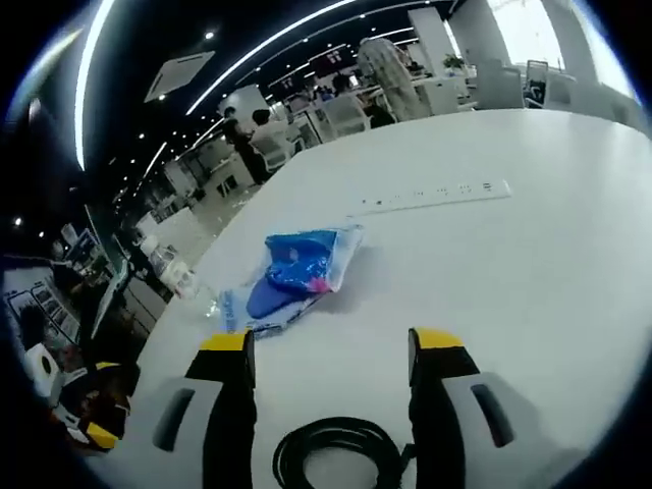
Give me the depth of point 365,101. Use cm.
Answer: Approx. 201.8 cm.
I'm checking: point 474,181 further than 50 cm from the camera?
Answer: Nope.
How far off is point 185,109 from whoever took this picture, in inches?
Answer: Approx. 137.7 in.
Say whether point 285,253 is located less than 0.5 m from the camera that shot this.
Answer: Yep.
